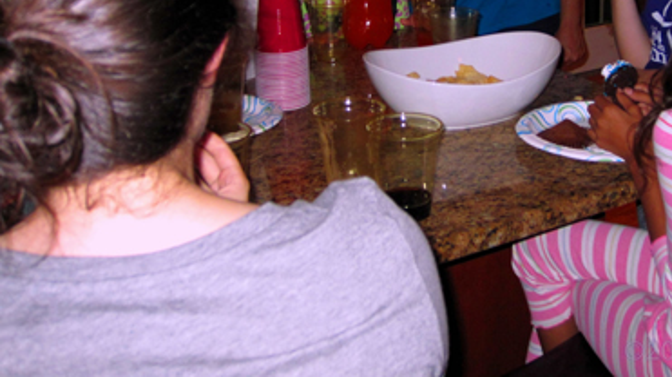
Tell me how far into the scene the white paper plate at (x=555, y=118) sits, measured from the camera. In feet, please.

6.5

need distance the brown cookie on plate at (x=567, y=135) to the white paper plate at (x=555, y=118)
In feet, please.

0.3

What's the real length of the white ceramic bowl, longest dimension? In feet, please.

1.0

